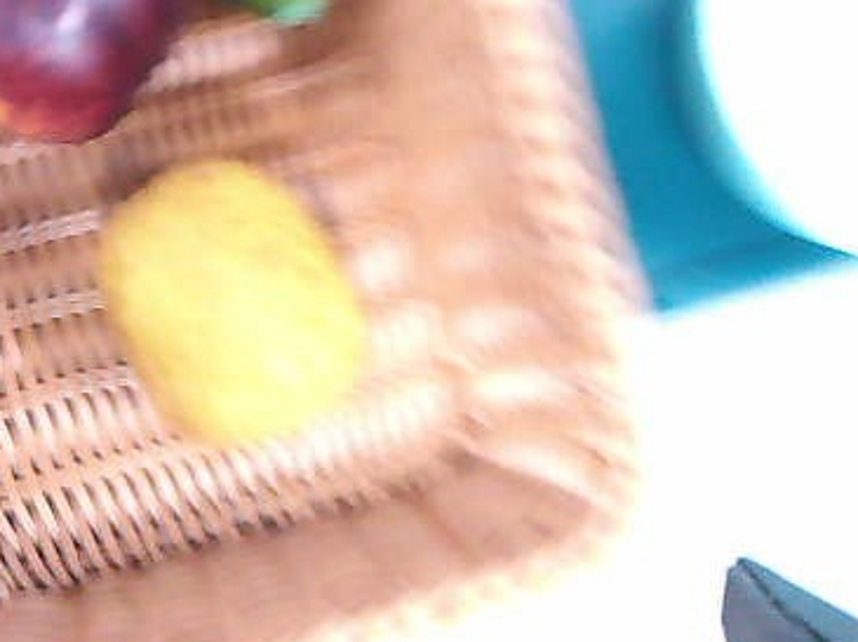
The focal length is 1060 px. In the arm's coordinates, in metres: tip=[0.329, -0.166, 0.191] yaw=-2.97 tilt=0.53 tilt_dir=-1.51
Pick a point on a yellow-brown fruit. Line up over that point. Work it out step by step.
Yellow-brown fruit: at (233, 302)
Spot straight below the gripper: (299, 556)
Error right in the image ~ -0.017 m
Error up in the image ~ 0.057 m
Image right, in the arm's axes = (cos(yaw), sin(yaw)) = (cos(-2.97), sin(-2.97)) = (-0.985, -0.171)
Image up, in the arm's axes = (-sin(yaw), cos(yaw)) = (0.171, -0.985)
Move = error right * image right + error up * image up = -0.017 * (-0.985, -0.171) + 0.057 * (0.171, -0.985) = (0.026, -0.053) m
New position = tip + move = (0.329, -0.166) + (0.026, -0.053) = (0.355, -0.219) m
Distance to move = sqrt(0.026**2 + (-0.053)**2) = 0.059 m
Lined up to begin with (within 0.02 m)? 0.059 >= 0.02, so no
